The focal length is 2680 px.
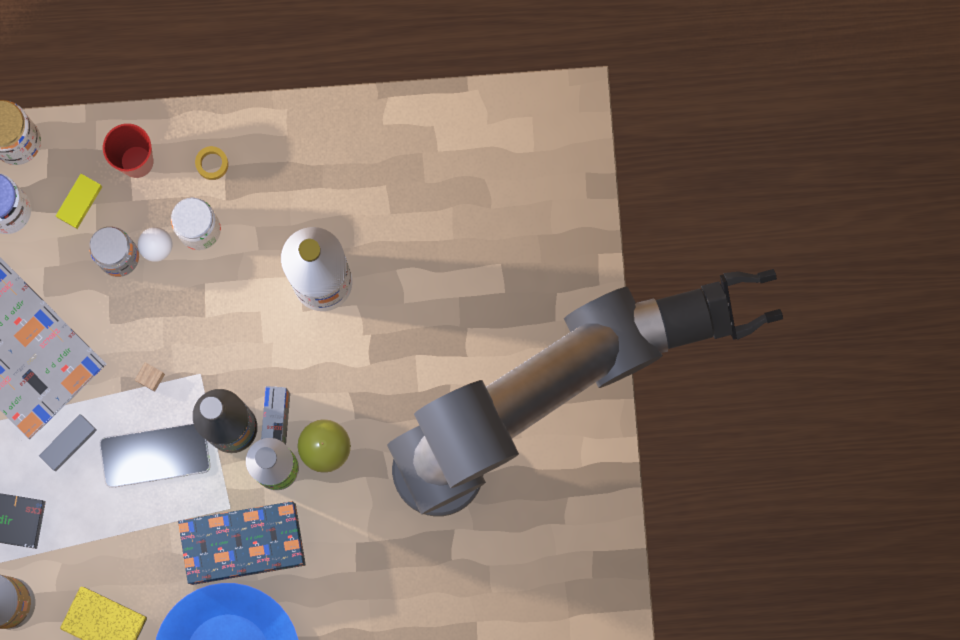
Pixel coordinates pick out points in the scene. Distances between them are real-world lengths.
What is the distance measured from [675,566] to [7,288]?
53.15 inches

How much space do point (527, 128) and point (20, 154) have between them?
75.0cm

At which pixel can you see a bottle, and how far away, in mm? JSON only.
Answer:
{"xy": [272, 464], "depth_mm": 3734}

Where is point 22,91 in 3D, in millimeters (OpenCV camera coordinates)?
(-818, -408, 4782)

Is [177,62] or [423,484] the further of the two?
[177,62]

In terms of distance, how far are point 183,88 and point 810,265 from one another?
45.67 inches

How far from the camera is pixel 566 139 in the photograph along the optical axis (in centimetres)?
399.4

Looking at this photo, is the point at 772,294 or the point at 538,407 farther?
the point at 772,294

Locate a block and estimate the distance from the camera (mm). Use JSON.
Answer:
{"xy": [149, 377], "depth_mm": 3918}

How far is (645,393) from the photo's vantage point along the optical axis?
4709 millimetres

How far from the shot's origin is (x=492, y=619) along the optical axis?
390.2 cm

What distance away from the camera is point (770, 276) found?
148.71 inches

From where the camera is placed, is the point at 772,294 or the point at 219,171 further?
the point at 772,294

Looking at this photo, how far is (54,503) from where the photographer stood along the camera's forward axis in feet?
12.88

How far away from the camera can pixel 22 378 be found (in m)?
3.93

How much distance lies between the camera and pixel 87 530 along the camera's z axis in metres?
3.92

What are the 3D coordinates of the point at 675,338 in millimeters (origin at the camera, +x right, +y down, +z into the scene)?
(276, 26, 3771)

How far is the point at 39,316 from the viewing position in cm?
394.6

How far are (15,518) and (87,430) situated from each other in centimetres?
16.4
